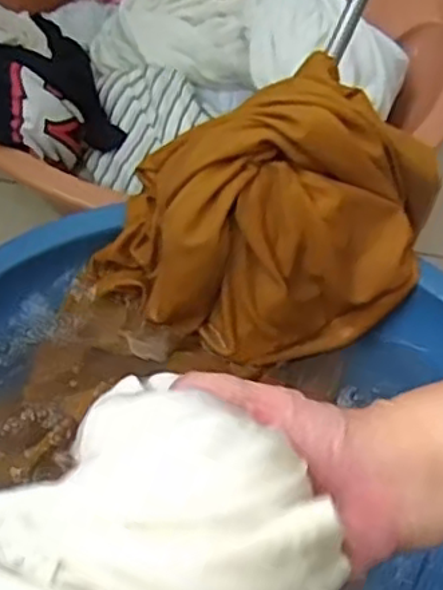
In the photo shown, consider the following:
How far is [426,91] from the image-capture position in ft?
2.52

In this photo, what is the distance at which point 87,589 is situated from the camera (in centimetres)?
22.7

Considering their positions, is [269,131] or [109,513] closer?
[109,513]

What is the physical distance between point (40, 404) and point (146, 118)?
0.912ft

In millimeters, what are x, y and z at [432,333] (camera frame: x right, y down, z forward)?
(154, 31, 578)

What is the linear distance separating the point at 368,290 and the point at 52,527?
0.37m

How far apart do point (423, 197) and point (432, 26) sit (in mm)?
239

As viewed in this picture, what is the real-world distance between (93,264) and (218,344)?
112 mm

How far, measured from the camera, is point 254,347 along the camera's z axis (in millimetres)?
552

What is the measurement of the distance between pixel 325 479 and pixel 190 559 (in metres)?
0.08

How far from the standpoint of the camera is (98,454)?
10.11 inches

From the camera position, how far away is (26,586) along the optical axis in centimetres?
22.5

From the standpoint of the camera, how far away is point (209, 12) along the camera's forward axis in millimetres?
732

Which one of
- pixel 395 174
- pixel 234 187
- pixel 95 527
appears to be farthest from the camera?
pixel 395 174

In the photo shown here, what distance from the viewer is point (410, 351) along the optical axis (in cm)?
57.9

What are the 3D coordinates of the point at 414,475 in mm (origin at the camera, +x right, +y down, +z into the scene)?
(73, 70, 291)

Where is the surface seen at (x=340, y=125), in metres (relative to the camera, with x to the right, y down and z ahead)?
(0.078, -0.112, 0.543)

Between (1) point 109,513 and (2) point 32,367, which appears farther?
(2) point 32,367

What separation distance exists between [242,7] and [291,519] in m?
0.60

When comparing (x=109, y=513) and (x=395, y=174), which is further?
(x=395, y=174)

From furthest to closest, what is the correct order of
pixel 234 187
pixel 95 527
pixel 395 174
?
pixel 395 174
pixel 234 187
pixel 95 527

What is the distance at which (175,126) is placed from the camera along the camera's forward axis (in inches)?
26.25

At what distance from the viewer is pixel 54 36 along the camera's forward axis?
2.429 ft
